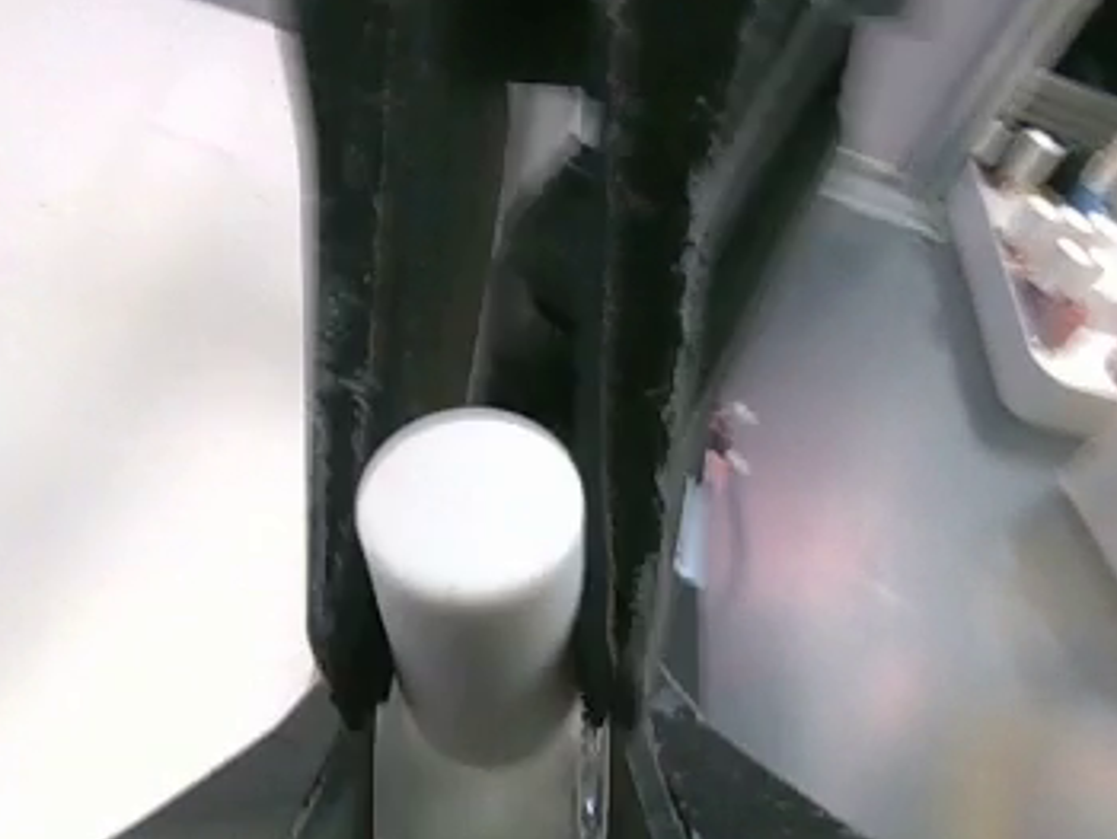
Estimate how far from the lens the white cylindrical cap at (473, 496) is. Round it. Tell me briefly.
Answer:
It's roughly 9 cm from the lens.
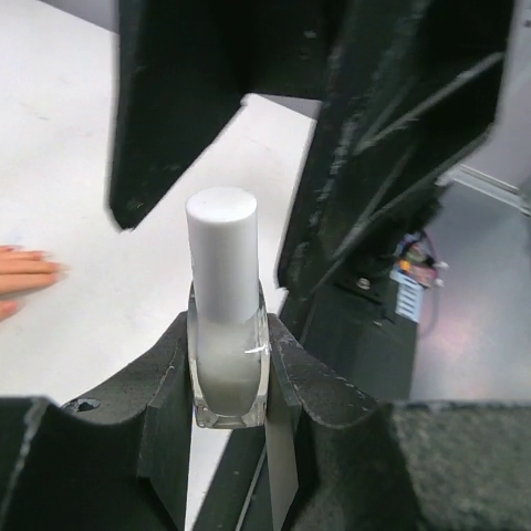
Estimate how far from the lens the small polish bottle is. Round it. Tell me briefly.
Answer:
It's roughly 11 cm from the lens.
